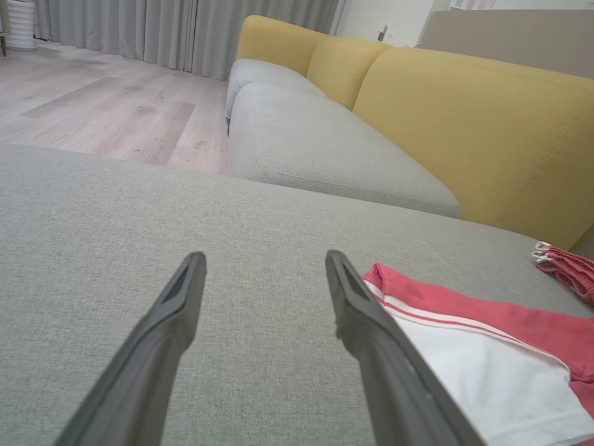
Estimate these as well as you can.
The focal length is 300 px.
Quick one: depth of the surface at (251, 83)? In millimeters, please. 1500 millimeters.
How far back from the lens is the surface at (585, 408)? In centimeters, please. 23.9 centimeters.
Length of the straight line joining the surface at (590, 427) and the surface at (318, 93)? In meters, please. 1.736 meters.
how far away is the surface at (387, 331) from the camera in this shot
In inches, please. 2.9 inches.
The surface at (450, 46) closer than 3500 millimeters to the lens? Yes.
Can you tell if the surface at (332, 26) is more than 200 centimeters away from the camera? Yes.
